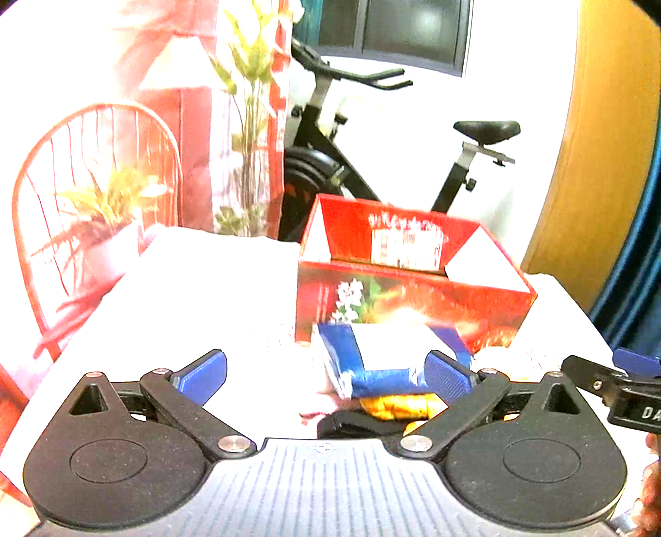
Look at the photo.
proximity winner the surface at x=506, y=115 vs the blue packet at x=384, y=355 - the blue packet at x=384, y=355
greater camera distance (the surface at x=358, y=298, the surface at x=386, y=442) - the surface at x=358, y=298
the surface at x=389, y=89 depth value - 1087 millimeters
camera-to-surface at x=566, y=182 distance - 606 millimeters
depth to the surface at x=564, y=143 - 584 millimeters
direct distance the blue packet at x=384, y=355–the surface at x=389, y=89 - 1199 millimeters
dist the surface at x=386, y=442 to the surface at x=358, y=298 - 293 millimeters
